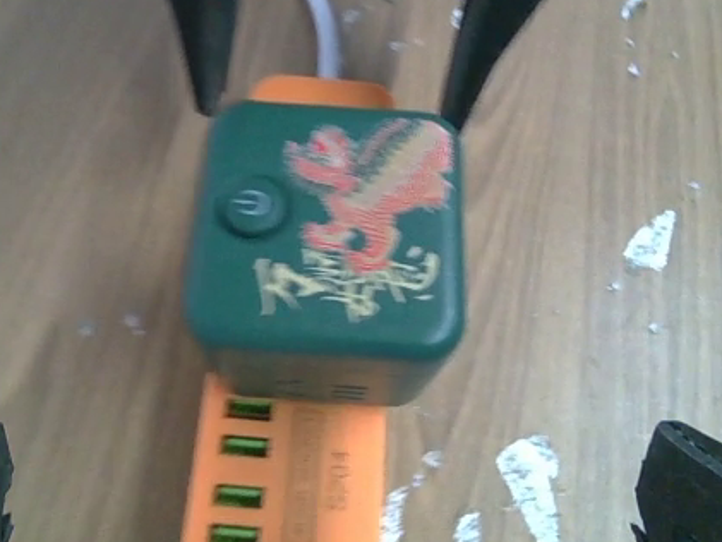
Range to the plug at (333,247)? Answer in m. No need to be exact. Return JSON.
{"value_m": 0.13}
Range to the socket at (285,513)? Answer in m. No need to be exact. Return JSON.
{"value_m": 0.17}
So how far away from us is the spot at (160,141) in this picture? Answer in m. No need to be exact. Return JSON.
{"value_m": 0.24}
